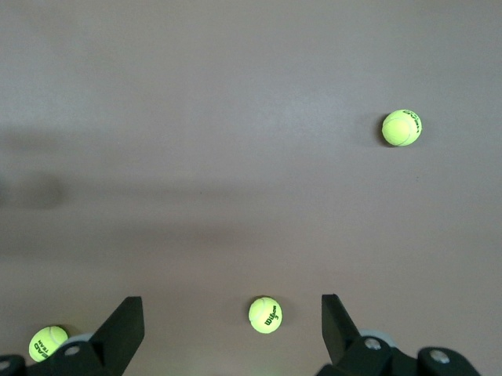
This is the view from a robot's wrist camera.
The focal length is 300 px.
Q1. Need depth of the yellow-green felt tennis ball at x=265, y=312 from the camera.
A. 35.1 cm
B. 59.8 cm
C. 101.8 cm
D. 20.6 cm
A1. B

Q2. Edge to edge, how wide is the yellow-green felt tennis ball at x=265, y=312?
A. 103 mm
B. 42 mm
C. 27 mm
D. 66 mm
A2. D

